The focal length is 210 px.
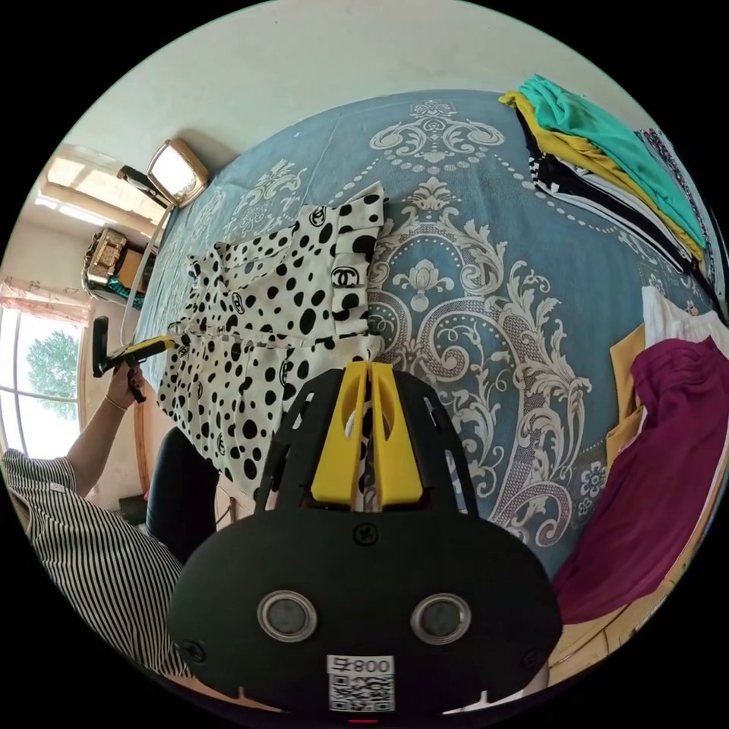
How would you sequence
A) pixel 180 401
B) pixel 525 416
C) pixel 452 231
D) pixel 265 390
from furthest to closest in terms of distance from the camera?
pixel 180 401 → pixel 265 390 → pixel 452 231 → pixel 525 416

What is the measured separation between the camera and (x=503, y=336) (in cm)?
23.6

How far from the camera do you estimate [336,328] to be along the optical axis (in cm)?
31.0

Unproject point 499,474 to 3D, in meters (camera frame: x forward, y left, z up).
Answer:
(0.222, -0.169, -0.131)

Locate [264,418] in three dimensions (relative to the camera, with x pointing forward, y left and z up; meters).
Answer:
(0.356, 0.187, -0.085)

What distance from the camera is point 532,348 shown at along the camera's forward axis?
22.4 centimetres

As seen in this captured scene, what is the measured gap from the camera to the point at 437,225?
27.8 centimetres

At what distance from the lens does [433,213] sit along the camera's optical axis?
0.286 metres

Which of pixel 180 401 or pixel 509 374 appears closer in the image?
pixel 509 374

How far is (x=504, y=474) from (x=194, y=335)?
30.03 inches

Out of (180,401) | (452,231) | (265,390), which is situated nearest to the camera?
(452,231)

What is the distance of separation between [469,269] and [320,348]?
24.5 cm

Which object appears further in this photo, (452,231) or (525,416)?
(452,231)

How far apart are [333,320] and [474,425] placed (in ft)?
0.806

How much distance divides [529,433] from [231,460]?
527 millimetres

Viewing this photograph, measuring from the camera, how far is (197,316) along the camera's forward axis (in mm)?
509

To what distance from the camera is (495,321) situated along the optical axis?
0.240 metres

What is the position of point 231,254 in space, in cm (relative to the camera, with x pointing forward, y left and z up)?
(49.8, 39.9, 34.6)

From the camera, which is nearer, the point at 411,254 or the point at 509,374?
the point at 509,374

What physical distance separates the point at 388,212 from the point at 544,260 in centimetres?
27.0

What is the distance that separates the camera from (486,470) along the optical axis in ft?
0.749

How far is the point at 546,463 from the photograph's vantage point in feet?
0.659

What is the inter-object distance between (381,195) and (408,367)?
29.4 centimetres
